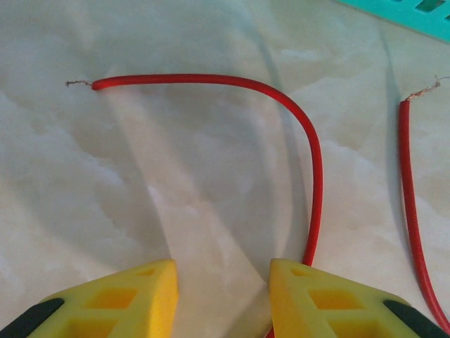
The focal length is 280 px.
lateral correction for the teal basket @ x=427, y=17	Right
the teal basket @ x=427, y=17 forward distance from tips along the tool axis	1.7 in
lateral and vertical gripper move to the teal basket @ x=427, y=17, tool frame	2.9 in to the right, 3.1 in up
